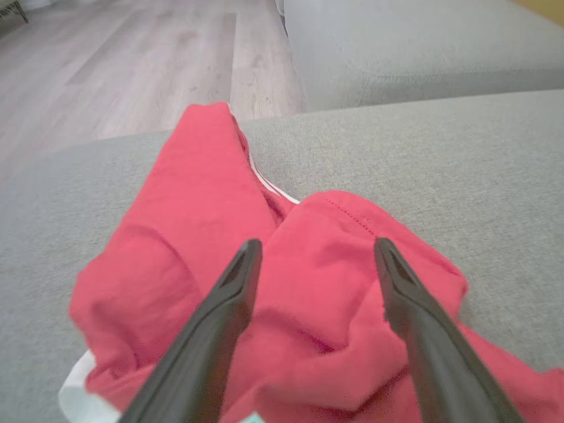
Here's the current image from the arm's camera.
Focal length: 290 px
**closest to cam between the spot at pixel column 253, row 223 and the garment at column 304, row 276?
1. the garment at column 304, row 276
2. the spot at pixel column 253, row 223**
1

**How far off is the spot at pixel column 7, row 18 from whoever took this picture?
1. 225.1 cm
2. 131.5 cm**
1

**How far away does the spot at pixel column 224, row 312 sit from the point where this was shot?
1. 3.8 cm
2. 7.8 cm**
2

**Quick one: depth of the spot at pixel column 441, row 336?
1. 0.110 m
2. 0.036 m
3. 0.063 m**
3

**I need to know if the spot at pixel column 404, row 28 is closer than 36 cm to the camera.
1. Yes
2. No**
2

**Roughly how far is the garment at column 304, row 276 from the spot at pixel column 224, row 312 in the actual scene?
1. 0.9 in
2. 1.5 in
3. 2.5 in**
3

